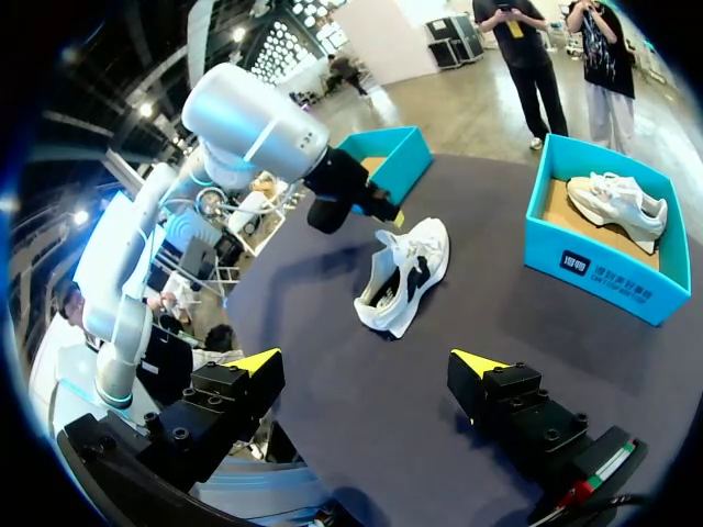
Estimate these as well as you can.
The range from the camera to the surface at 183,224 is 243 centimetres.
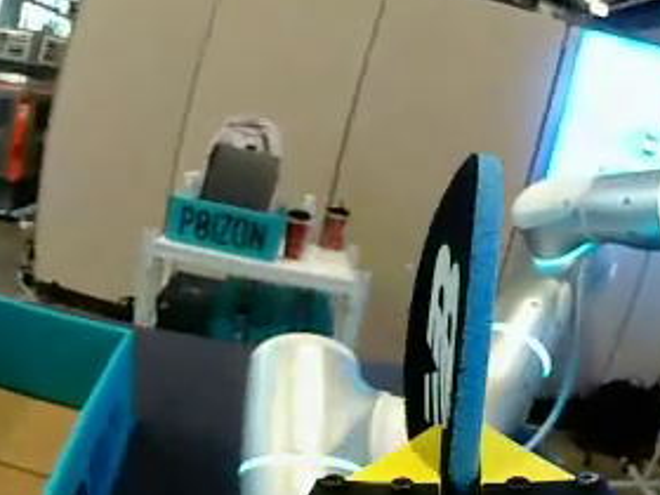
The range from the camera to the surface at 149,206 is 229 centimetres.
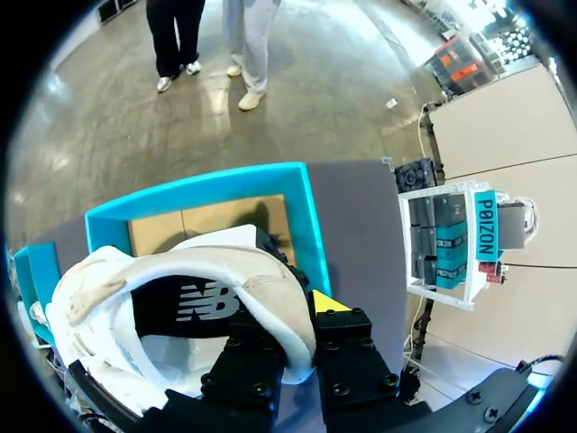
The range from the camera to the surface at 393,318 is 48 centimetres.
